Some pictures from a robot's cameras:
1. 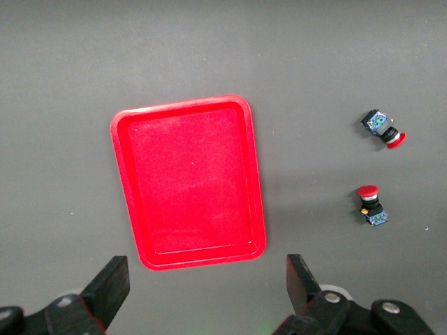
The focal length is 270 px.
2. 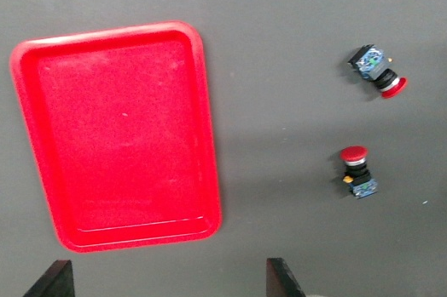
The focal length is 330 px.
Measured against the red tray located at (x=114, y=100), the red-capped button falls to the right in the image.
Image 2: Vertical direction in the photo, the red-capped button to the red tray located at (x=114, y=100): up.
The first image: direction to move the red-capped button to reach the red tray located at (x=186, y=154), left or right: left
